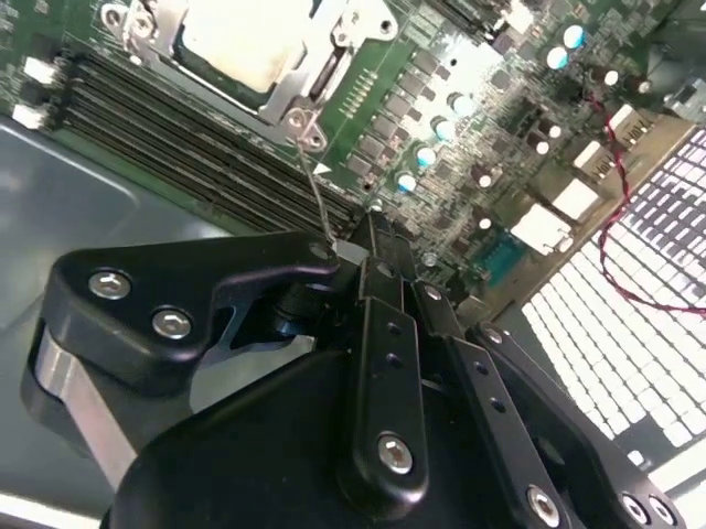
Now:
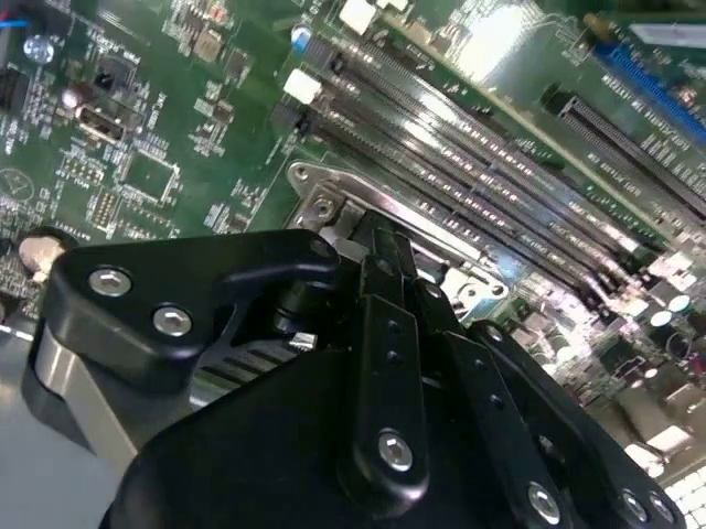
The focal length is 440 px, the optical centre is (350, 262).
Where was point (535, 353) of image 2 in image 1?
[437, 120]
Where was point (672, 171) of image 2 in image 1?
out of view
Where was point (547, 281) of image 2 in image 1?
[436, 17]
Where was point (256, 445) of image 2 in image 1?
on the gripper
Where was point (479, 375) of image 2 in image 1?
on the gripper
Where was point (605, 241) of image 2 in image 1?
out of view
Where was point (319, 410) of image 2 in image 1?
on the gripper
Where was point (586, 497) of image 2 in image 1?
on the gripper
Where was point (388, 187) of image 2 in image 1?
out of view
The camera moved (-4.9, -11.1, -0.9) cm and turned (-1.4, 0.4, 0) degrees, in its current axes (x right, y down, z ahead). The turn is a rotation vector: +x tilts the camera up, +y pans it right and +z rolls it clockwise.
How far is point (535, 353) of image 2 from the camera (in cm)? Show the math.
In image 1: (437, 120)
Lens distortion: small
Corrected for the turn = (437, 120) rotated by (1.4, -0.4, 0) degrees = (435, 108)
Shift in y = 108 - 353 = -245 px
Pixels from centre = 108 - 262 = -154 px
Depth = (focal length * move down - pixels from centre * move ahead) / shift = (440 * (-11.1) - (-154) * (-0.9)) / (-245) = (-4884 - 138.6) / (-245) = -5022.6 / (-245) = 20.5 cm
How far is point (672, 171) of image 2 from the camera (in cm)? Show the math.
In image 1: out of view, so can't triangulate
Depth: about 15.8 cm
